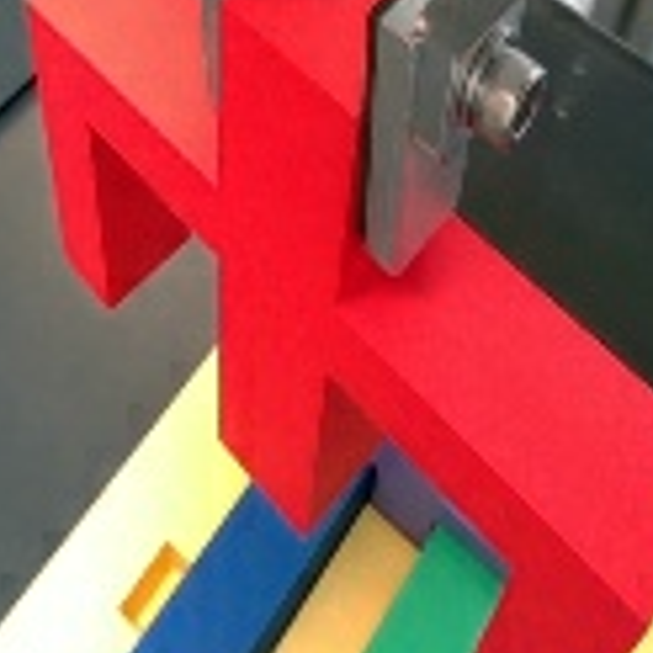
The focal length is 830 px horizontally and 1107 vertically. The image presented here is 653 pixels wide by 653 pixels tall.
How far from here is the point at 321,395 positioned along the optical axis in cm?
16.8

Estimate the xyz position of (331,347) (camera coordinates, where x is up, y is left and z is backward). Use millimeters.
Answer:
(-3, -1, -156)

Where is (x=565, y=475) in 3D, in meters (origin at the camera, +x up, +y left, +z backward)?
(-0.018, -0.039, -0.137)

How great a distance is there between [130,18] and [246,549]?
206 millimetres

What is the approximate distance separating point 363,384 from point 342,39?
0.048 m

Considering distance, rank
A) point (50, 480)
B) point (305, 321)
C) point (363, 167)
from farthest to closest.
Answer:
point (50, 480) > point (305, 321) > point (363, 167)

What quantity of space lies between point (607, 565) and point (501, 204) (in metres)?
0.350

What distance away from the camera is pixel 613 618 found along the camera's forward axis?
131mm

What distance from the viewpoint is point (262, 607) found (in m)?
0.338

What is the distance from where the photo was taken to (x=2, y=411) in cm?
45.8

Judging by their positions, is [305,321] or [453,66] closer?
[453,66]

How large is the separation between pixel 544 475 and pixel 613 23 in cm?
33.7

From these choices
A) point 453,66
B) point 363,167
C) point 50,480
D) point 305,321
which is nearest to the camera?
point 453,66

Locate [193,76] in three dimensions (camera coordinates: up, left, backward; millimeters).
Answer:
(40, 28, -175)

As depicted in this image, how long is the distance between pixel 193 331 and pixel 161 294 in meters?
0.028

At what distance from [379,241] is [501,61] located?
0.109 feet

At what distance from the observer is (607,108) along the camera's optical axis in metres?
0.404

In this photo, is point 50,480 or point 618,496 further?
point 50,480

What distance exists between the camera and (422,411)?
0.475 feet

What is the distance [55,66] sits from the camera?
0.615ft

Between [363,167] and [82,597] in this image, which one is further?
[82,597]

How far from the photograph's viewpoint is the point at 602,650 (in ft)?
0.448

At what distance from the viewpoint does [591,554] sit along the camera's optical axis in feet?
0.430
